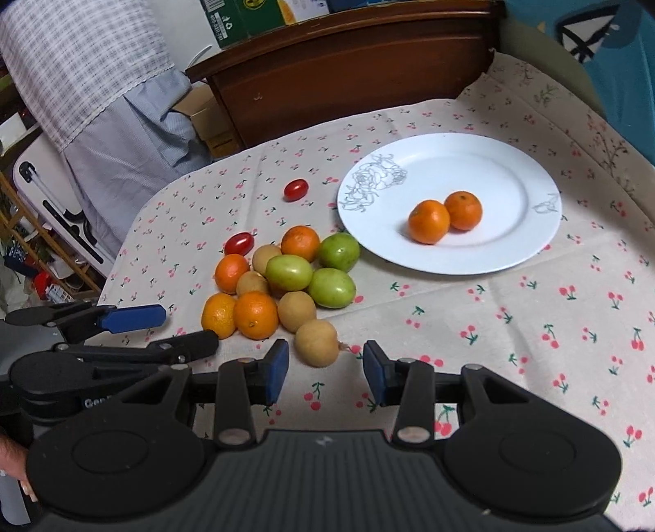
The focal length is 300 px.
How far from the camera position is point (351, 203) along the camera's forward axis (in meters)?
0.268

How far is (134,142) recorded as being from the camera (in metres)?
0.531

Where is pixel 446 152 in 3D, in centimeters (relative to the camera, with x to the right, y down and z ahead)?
(13.4, -13.3, 29.4)

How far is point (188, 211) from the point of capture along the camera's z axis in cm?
38.3

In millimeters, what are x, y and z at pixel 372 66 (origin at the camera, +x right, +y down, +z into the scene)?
(72, -307, 370)

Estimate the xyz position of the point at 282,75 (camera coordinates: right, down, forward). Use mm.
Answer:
(-63, -306, 392)

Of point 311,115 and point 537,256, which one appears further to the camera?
point 311,115

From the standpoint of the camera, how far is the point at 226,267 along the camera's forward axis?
0.242 metres

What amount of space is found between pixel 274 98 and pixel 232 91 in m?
0.072

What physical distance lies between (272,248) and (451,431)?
18.9cm

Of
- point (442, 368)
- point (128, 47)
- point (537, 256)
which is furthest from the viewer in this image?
point (128, 47)

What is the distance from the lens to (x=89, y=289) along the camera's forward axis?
813mm

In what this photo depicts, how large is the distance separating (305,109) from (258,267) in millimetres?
328

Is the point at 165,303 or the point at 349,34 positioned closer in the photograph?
the point at 165,303

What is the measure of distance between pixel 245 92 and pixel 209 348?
0.415m

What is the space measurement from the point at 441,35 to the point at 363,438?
18.94 inches

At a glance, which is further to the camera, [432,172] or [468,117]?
[468,117]

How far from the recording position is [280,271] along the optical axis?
20.2cm

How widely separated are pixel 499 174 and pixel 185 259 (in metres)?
0.339

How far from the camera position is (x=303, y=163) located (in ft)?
1.189

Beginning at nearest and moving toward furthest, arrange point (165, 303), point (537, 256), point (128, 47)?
point (537, 256)
point (165, 303)
point (128, 47)

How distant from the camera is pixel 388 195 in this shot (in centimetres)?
27.3

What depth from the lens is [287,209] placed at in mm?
313
